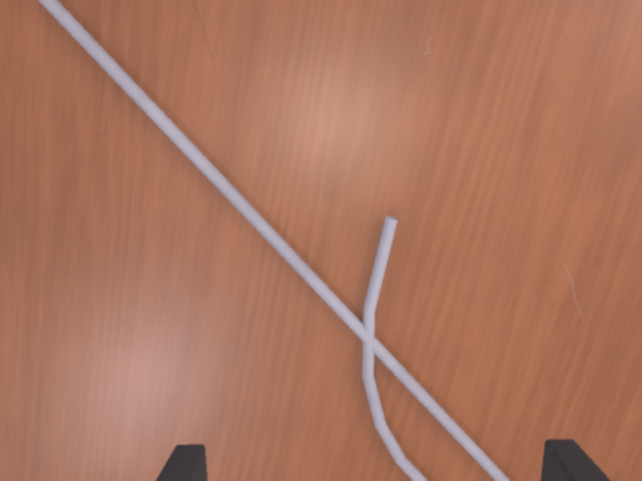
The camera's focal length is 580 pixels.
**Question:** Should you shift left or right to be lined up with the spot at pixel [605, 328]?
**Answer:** The answer is right.

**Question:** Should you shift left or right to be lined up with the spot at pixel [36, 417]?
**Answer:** The answer is left.

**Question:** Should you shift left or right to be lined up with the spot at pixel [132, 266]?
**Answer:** The answer is left.

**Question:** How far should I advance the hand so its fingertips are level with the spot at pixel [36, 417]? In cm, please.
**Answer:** Still 9.3 centimeters.

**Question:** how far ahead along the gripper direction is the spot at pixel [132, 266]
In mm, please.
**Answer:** It's 92 millimeters.

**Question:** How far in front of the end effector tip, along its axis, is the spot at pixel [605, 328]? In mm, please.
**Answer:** The spot at pixel [605, 328]: 90 millimeters.

